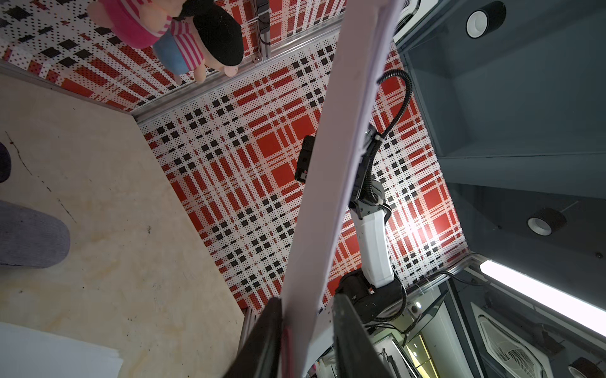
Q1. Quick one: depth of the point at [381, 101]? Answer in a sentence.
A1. The point at [381, 101] has a depth from the camera of 82.3cm.

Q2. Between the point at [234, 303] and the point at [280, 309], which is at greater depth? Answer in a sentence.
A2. Checking the point at [234, 303] against the point at [280, 309], the farther from the camera turns out to be the point at [234, 303].

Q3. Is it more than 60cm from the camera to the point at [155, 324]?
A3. Nope.

